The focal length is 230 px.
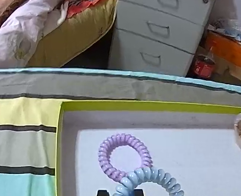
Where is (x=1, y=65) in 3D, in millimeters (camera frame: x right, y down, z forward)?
(-259, -80, 458)

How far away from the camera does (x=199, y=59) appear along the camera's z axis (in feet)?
3.52

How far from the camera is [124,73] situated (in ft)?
1.09

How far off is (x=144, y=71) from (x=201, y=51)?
303mm

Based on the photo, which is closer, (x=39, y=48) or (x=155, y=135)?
(x=155, y=135)

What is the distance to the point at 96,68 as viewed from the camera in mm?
1193

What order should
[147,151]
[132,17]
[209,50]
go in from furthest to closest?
[209,50] > [132,17] > [147,151]

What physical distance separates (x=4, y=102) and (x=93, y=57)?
95.5 centimetres

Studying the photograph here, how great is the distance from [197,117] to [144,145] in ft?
0.26

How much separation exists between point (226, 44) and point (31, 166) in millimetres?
1148

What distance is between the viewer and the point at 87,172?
0.20 m

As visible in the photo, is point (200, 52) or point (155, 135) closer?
point (155, 135)

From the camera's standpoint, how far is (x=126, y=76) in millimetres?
326

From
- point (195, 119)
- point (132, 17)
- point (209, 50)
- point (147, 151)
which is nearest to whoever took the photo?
point (147, 151)

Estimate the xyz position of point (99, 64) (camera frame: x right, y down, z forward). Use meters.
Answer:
(-0.110, -0.178, 1.198)

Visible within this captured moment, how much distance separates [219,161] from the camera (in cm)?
23.8

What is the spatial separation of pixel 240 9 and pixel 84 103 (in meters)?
1.29

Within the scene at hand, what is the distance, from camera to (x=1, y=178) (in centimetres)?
17.8

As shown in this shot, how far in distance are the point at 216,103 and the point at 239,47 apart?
3.051ft

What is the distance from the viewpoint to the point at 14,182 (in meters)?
0.18

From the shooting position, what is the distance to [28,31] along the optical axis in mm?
543

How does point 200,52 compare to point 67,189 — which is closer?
point 67,189

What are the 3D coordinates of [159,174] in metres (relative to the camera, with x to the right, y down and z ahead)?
(0.024, 0.045, 0.130)
